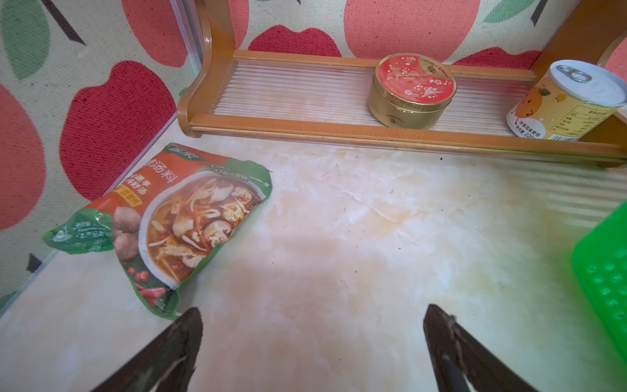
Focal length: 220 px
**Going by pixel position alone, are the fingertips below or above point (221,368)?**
Above.

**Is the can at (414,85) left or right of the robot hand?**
Right.

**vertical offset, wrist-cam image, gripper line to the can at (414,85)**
Up by 7.7 cm.

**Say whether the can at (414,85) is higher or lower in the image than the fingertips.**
Higher.

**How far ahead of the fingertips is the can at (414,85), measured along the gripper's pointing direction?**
22.3 cm.

